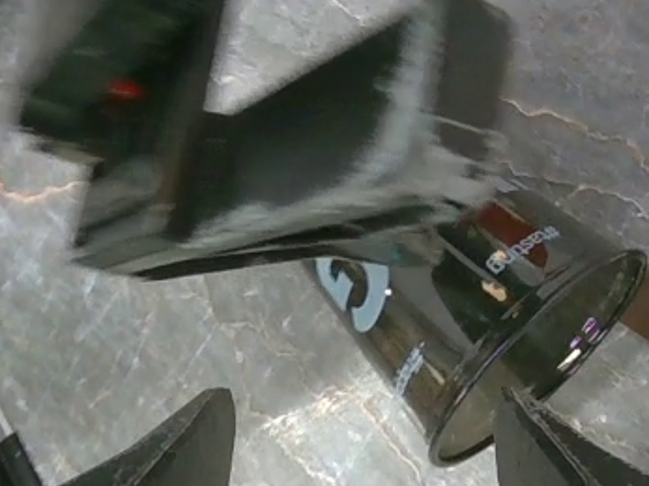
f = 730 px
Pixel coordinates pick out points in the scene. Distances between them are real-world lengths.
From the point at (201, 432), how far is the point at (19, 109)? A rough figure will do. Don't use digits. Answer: Sixty-three millimetres.
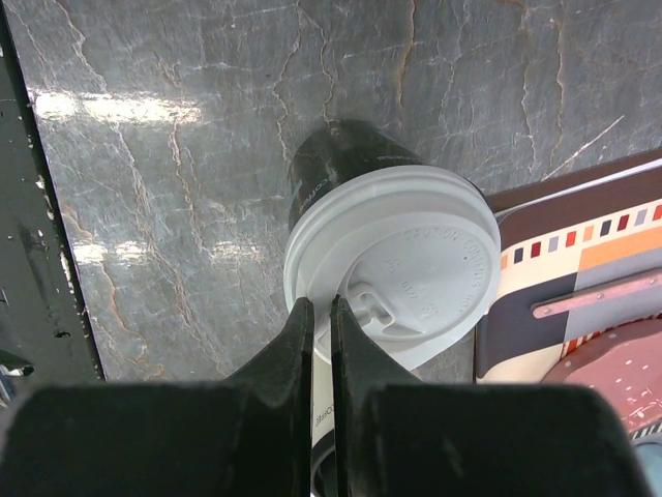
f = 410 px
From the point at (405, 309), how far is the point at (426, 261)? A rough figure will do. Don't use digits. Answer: Twenty-four millimetres.
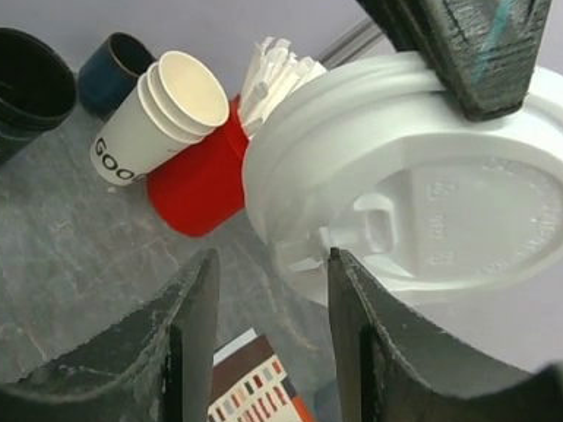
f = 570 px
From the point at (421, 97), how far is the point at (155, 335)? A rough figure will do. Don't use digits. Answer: Sixty-nine millimetres.
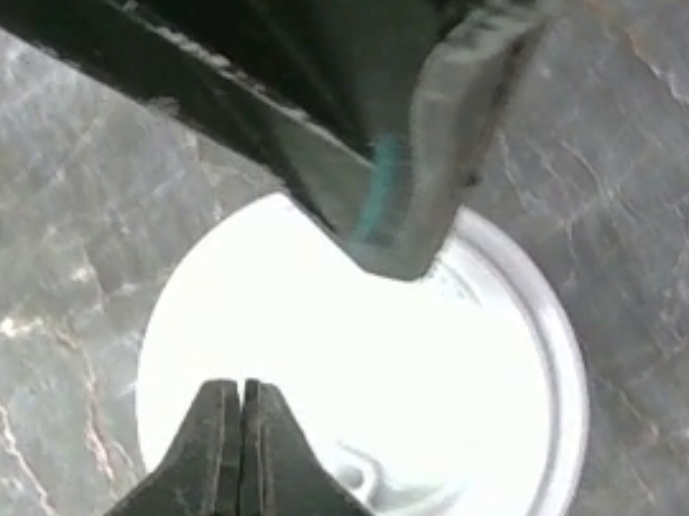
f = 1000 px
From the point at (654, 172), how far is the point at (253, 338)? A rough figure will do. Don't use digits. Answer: One hundred forty-eight millimetres.
